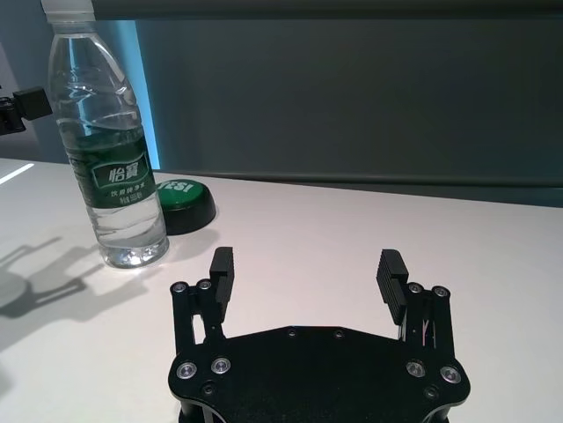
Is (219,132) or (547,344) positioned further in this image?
(219,132)

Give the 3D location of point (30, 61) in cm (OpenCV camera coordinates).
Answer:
(-44.4, -27.0, 60.2)

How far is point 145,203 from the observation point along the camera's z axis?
0.326m

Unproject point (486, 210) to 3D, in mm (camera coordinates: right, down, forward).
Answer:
(257, -7, 435)

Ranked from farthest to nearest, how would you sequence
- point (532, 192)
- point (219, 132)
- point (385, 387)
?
point (219, 132) > point (532, 192) > point (385, 387)

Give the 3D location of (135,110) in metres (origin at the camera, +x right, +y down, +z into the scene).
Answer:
(-0.127, -0.090, 0.297)

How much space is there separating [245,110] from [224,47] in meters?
0.166

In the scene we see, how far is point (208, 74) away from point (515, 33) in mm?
745

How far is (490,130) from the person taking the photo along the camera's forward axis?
0.910 metres

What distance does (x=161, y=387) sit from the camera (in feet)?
0.760

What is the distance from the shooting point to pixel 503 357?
250mm

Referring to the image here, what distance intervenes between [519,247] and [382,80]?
635 mm

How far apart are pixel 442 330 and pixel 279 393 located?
0.224 feet

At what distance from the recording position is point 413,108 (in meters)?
0.905

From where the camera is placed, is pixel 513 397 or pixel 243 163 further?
pixel 243 163

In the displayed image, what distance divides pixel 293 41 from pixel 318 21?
0.248ft

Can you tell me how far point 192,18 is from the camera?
64.5 centimetres

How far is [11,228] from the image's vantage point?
0.402 meters

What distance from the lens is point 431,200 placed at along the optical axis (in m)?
0.458

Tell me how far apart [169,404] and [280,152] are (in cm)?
85.2

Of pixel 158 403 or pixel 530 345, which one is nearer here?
pixel 158 403

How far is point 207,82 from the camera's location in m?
0.931

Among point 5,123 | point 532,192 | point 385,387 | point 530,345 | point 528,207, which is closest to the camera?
point 385,387
